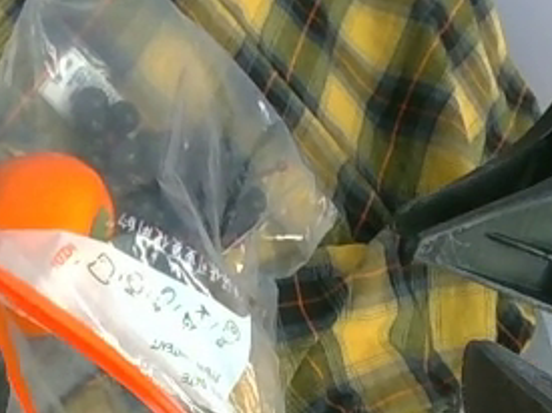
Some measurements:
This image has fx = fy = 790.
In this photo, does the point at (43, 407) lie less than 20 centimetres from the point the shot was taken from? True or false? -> false
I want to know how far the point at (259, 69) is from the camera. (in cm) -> 58.0 centimetres
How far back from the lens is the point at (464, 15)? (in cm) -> 76.1 centimetres
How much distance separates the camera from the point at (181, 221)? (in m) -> 0.334 metres
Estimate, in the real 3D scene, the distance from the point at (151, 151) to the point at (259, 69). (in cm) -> 18.6 centimetres
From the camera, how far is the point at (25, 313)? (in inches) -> 11.0 inches
